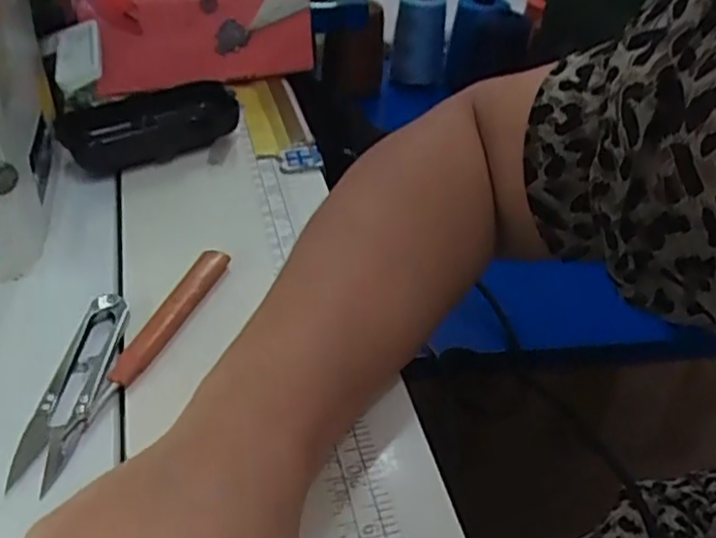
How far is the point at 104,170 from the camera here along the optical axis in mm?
446

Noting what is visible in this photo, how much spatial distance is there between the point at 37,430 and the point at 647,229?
267 millimetres

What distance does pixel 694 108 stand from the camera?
0.876 ft

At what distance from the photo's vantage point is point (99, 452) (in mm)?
288

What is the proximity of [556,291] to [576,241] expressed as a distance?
205mm

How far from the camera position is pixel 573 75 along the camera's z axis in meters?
0.317

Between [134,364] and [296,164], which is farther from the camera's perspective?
[296,164]

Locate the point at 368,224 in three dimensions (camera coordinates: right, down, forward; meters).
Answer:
(0.004, -0.018, 0.298)

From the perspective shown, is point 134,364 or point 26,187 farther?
point 26,187

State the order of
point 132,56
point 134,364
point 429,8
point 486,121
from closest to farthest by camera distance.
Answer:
point 134,364, point 486,121, point 132,56, point 429,8

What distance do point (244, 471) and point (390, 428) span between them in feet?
0.304

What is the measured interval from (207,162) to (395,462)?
248mm

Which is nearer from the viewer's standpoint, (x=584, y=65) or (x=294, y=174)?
(x=584, y=65)

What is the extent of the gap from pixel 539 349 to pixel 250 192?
266 mm

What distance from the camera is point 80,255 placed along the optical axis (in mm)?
409

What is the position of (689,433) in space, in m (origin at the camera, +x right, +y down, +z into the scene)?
(0.304, 0.151, 0.651)

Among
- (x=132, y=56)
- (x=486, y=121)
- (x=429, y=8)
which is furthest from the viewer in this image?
(x=429, y=8)

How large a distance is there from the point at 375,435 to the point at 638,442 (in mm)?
430

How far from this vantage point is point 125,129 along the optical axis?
0.473 metres

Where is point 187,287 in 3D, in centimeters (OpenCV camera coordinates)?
(-8.4, 0.9, 35.1)

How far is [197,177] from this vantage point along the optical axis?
455 millimetres

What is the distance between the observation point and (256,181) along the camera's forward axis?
443 millimetres

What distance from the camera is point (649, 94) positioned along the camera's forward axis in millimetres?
270
